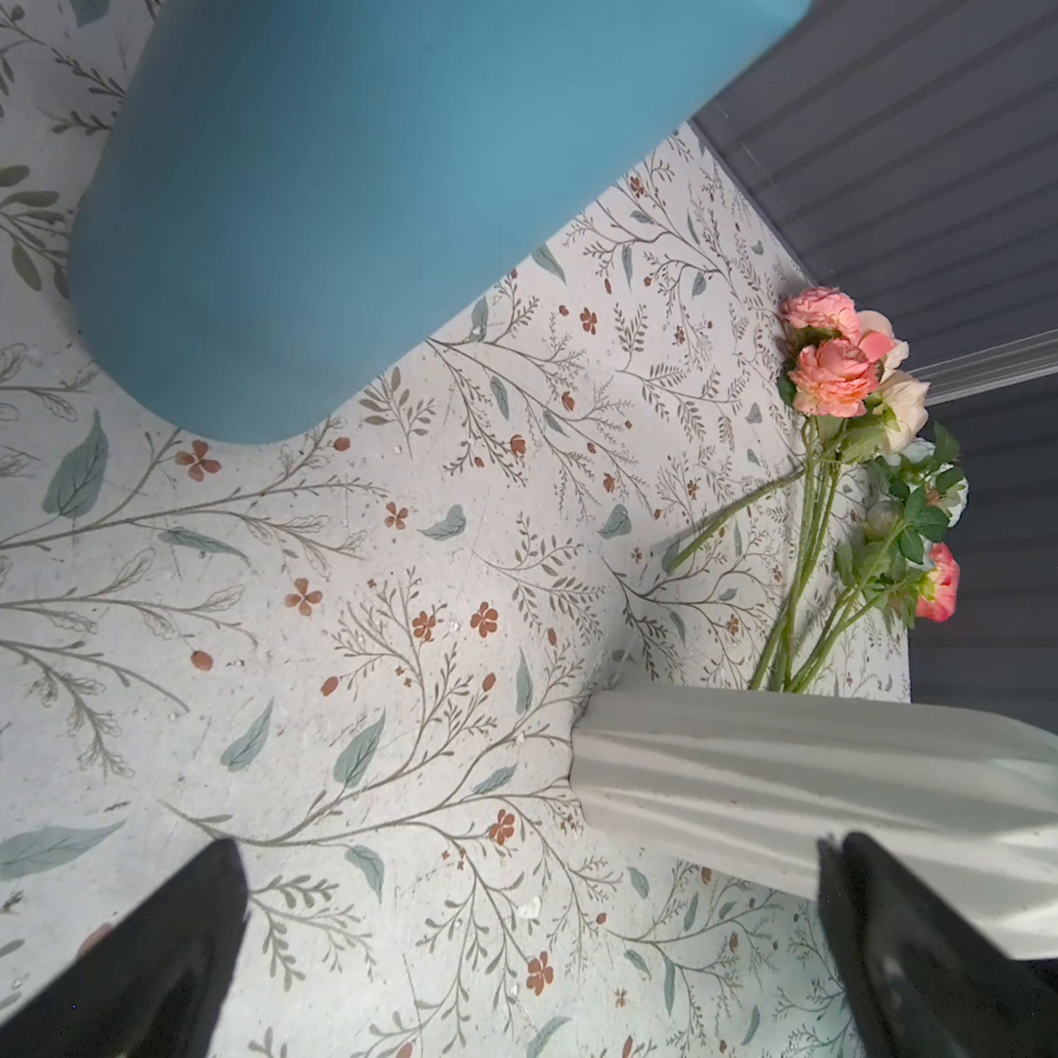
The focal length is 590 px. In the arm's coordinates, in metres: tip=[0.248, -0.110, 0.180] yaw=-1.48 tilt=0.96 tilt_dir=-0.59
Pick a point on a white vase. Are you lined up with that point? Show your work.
White vase: pixel (1056, 835)
Going straight down, the gripper lands at: (220, 762)
Offset right in the picture ≈ 0.187 m
Offset up in the picture ≈ -0.018 m
Picture right, in the arm's axes = (cos(yaw), sin(yaw)) = (cos(-1.48), sin(-1.48)) = (0.091, -0.996)
Picture up, in the arm's axes = (-sin(yaw), cos(yaw)) = (0.996, 0.091)
Move = offset right * picture right + offset up * picture up = 0.187 * (0.091, -0.996) + (-0.018) * (0.996, 0.091) = (-0.001, -0.188) m
New position = tip + move = (0.248, -0.110) + (-0.001, -0.188) = (0.247, -0.298) m
Distance to move = sqrt((-0.001)^2 + (-0.188)^2) = 0.188 m
Lined up (within 0.02 m)? 0.188 >= 0.02, so no
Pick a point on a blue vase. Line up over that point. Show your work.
Blue vase: pixel (351, 152)
Going straight down, the gripper lands at: (220, 762)
Offset right in the picture ≈ -0.032 m, ignoring height (the point only appears right of the landing spot because of the viewpoint)
Offset up in the picture ≈ 0.114 m
Picture right, in the arm's axes = (cos(yaw), sin(yaw)) = (cos(-1.48), sin(-1.48)) = (0.091, -0.996)
Picture up, in the arm's axes = (-sin(yaw), cos(yaw)) = (0.996, 0.091)
Move = offset right * picture right + offset up * picture up = -0.032 * (0.091, -0.996) + 0.114 * (0.996, 0.091) = (0.111, 0.042) m
New position = tip + move = (0.248, -0.110) + (0.111, 0.042) = (0.359, -0.068) m
Distance to move = sqrt(0.111^2 + 0.042^2) = 0.119 m
Lined up before the move (within 0.02 m)? 0.119 >= 0.02, so no
